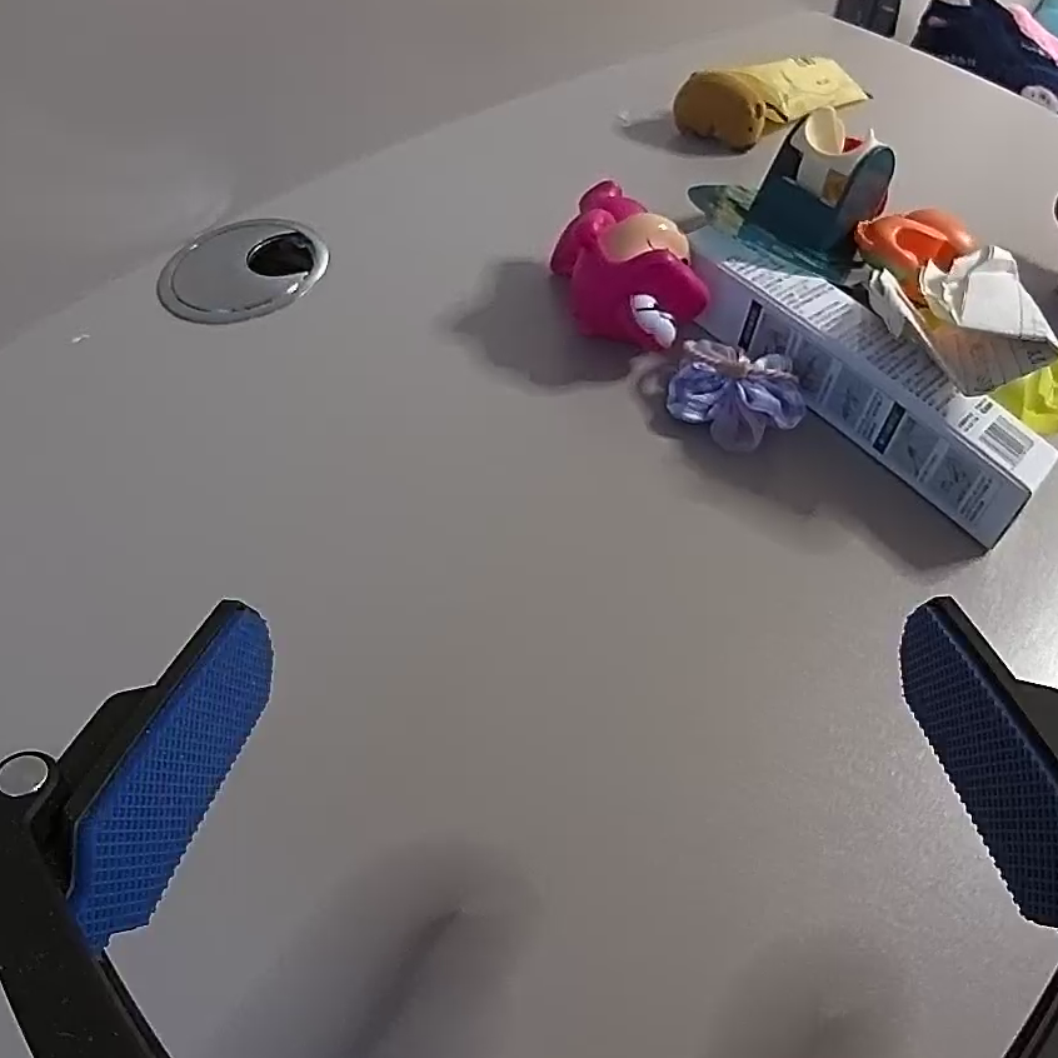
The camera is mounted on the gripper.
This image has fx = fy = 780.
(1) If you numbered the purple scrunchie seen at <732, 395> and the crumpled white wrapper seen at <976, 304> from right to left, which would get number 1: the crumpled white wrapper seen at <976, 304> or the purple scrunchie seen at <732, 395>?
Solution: the crumpled white wrapper
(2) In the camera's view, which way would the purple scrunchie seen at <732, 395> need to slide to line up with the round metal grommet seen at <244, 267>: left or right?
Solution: left
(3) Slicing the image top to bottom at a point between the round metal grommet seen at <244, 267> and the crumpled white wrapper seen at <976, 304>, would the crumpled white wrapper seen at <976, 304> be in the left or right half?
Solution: right
